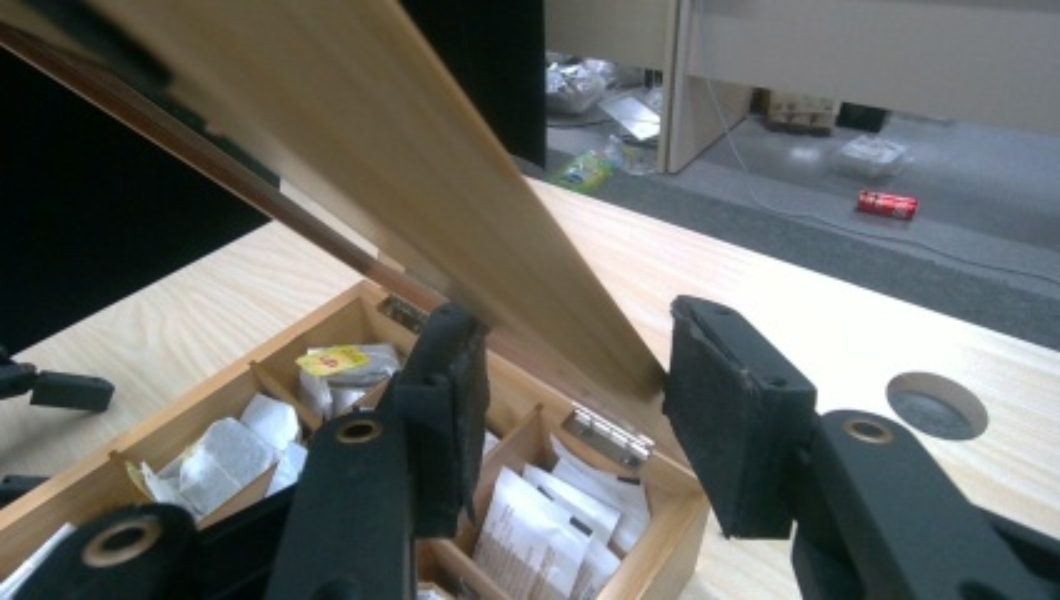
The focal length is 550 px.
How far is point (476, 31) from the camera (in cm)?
117.3
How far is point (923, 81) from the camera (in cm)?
125.3
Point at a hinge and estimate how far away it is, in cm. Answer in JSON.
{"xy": [628, 446], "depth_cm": 22.6}
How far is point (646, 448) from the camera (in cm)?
22.3
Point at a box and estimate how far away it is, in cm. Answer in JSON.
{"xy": [531, 411], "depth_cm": 24.2}
